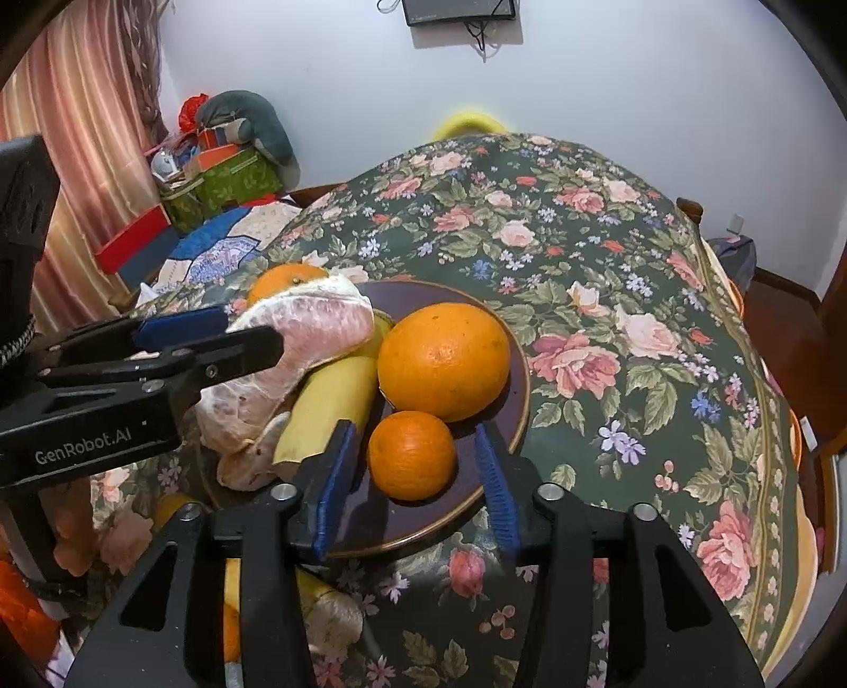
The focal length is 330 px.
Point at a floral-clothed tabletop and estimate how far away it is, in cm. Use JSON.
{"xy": [608, 296], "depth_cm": 22.0}
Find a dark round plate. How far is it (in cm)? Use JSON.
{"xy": [516, 401], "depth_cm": 14.6}
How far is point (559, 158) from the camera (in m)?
0.39
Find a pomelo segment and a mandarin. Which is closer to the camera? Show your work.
Pomelo segment: at (313, 323), depth ≈ 15.5 cm
Mandarin: at (412, 454), depth ≈ 11.5 cm
Comparison: 11.5 < 15.5
Closer to the camera: mandarin
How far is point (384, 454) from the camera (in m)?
0.12
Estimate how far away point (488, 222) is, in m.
0.32
